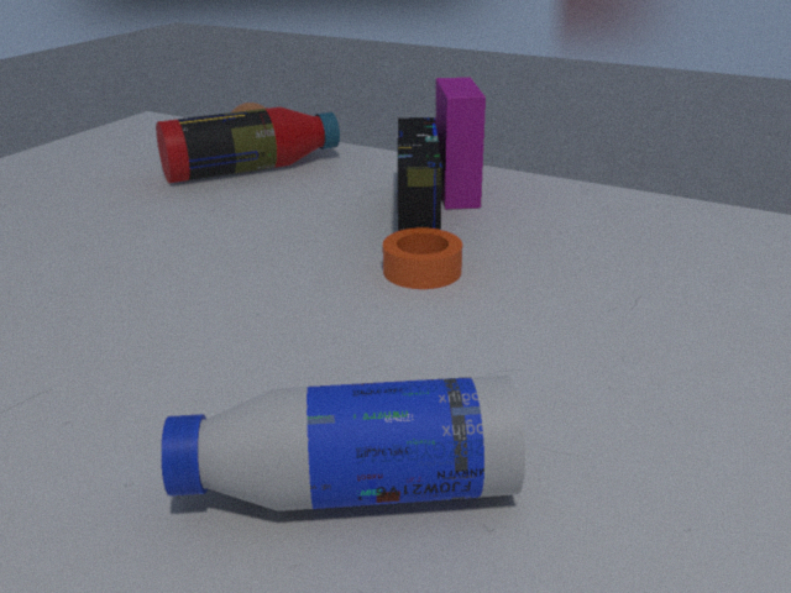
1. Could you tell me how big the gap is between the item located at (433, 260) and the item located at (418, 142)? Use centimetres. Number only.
1
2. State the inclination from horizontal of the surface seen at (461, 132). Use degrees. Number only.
90
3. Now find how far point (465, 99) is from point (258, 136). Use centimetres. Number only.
18
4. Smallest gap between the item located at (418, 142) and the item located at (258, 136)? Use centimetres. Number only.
8
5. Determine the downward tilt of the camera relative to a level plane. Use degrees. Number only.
28
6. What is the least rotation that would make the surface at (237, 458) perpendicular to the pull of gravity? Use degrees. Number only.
63
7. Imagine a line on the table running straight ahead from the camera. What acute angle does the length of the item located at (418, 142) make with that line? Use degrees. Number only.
1
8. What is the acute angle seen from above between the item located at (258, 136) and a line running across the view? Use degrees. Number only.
25
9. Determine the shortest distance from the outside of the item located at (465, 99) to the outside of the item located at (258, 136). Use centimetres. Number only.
9
